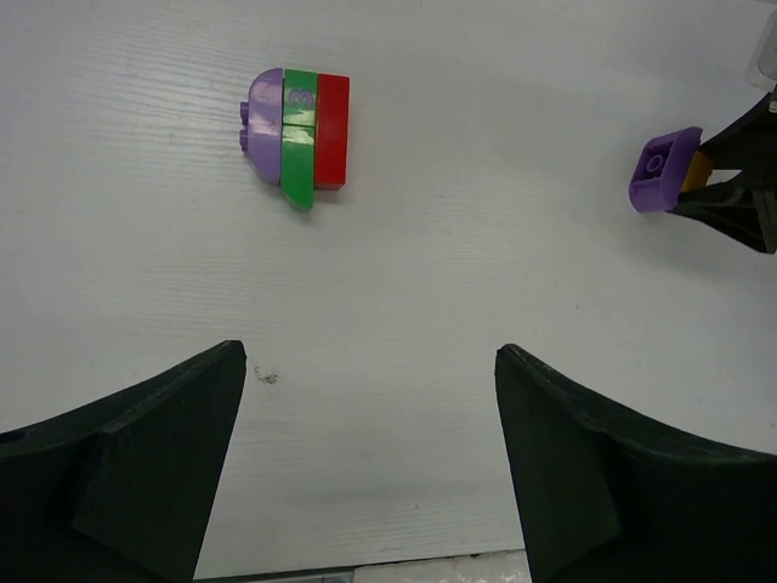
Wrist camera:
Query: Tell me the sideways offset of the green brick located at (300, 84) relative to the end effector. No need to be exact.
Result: 43 mm left
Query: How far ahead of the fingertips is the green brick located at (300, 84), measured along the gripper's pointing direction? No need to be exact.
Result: 185 mm
